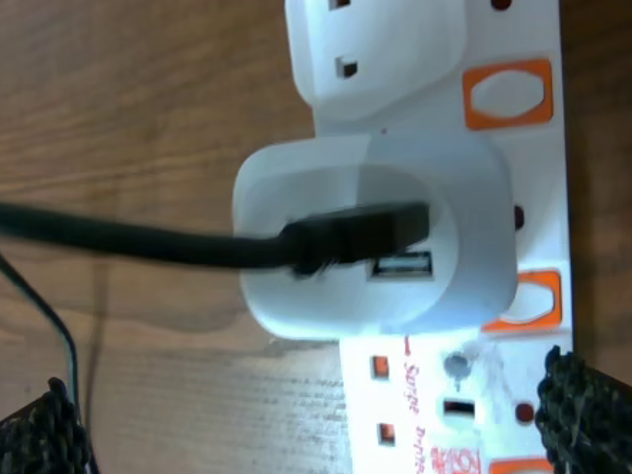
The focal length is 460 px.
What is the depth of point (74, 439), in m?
0.090
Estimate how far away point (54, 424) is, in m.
0.083
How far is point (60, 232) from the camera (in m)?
0.055
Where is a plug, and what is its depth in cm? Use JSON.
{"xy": [375, 39], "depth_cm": 12.1}
